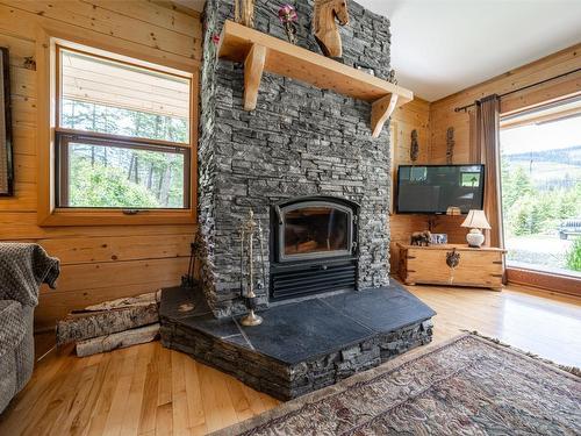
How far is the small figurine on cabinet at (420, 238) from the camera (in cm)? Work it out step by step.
Edge pixels: (410, 238), (430, 238)
Real size ≈ 25.8 cm
Size in the image = 430 − 410 = 20 px
Focal length ≈ 250 px
Depth = focal length × real size ÷ size in the image = 250 × 25.8 ÷ 20 = 322.5 cm
